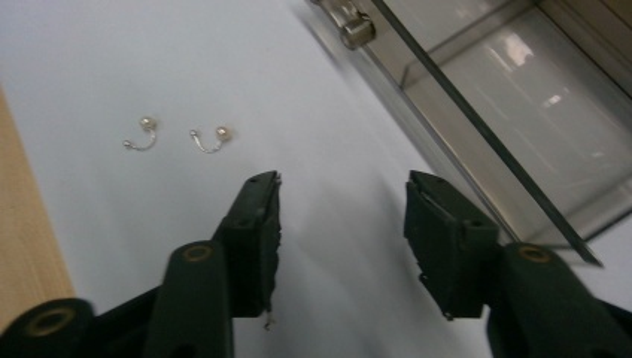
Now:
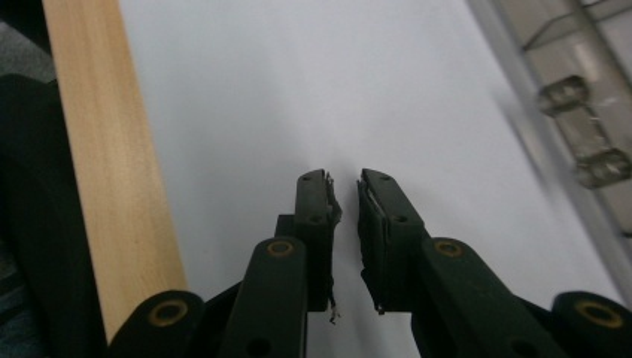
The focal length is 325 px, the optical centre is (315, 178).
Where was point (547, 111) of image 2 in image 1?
[314, 0]
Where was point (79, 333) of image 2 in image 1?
out of view
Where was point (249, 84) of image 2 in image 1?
[91, 39]
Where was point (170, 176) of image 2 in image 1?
[26, 129]
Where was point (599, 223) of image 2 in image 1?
[385, 85]
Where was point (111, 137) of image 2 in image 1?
out of view
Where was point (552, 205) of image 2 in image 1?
[347, 80]
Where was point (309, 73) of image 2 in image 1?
[141, 21]
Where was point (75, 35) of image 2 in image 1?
out of view
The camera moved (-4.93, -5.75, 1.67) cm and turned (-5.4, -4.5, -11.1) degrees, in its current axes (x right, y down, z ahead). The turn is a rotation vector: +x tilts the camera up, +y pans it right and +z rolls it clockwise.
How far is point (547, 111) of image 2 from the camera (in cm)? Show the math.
In image 1: (314, 0)
Lens distortion: small
With the camera's turn undone = (314, 0) rotated by (5.4, 4.5, 11.1) degrees = (380, -37)
Shift in x = 380 - 547 = -167 px
Pixels from centre = 380 - 315 = 65 px
Depth = (focal length * move right - pixels from centre * move ahead) / shift = (325 * (-4.93) - 65 * 1.67) / (-167) = (-1602.25 - 108.55) / (-167) = -1710.8 / (-167) = 10.2 cm
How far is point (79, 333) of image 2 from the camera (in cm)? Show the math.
In image 1: out of view, so can't triangulate
Depth ≈ 17.9 cm
